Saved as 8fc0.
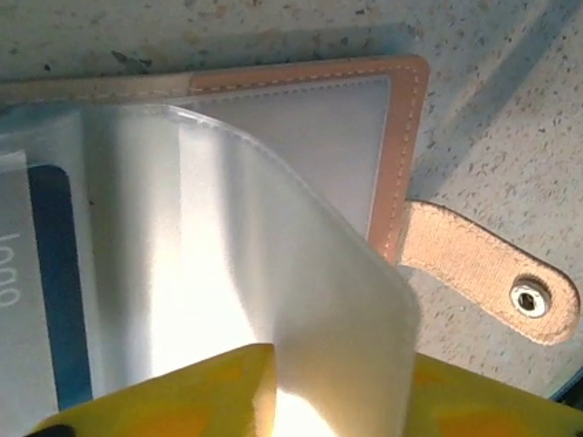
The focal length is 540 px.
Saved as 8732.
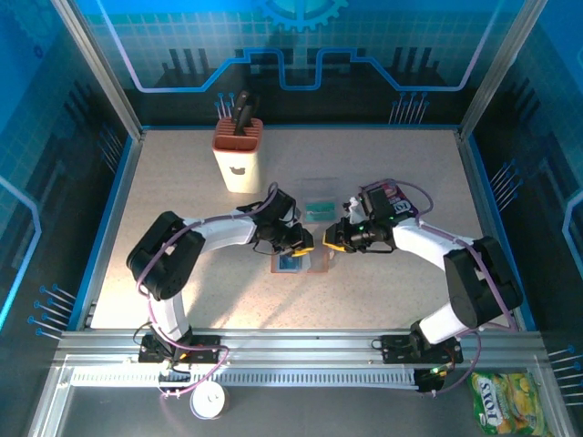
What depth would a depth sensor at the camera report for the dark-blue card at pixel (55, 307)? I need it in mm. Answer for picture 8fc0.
83 mm.
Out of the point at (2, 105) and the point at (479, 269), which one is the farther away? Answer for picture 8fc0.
The point at (479, 269).
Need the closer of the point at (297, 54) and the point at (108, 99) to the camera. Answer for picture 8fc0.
The point at (108, 99).
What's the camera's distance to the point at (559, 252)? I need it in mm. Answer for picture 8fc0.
256 mm.
